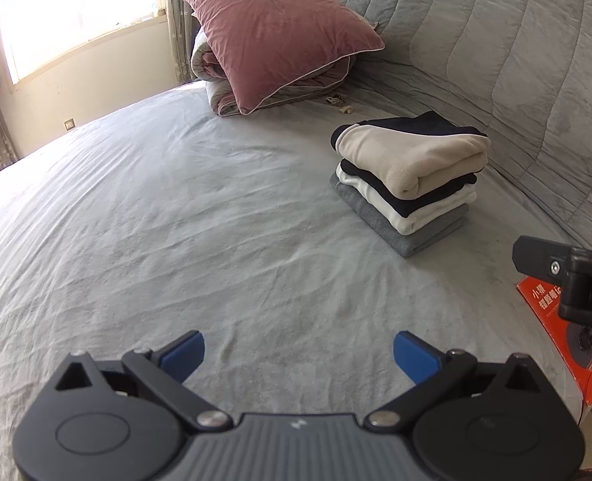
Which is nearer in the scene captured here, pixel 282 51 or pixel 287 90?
pixel 282 51

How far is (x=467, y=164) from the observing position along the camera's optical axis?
35.4 cm

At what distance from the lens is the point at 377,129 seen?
1.307 feet

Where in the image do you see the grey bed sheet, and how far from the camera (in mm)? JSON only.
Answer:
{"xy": [163, 222], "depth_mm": 477}

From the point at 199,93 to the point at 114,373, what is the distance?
122.6 cm

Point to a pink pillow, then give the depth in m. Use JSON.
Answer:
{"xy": [277, 44], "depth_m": 0.586}

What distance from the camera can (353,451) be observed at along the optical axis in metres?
0.048

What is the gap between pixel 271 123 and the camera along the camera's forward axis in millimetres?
735

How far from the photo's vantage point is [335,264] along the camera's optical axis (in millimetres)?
395

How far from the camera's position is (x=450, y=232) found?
1.388 ft

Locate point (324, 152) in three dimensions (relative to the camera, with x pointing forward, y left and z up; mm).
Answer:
(596, -59, 184)

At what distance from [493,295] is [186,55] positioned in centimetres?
226.2

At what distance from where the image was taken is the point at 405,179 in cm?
32.3

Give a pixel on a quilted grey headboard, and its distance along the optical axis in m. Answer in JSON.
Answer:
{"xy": [516, 72], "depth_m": 0.398}

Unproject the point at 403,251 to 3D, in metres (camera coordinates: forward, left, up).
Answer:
(0.390, -0.149, -0.013)

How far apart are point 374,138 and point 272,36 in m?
0.436

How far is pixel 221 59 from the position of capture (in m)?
0.658

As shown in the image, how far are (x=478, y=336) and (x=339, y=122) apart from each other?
0.607 m

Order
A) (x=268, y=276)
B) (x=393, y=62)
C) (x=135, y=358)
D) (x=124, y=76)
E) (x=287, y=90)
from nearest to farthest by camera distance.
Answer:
(x=135, y=358) < (x=268, y=276) < (x=393, y=62) < (x=287, y=90) < (x=124, y=76)

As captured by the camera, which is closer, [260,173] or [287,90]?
[260,173]
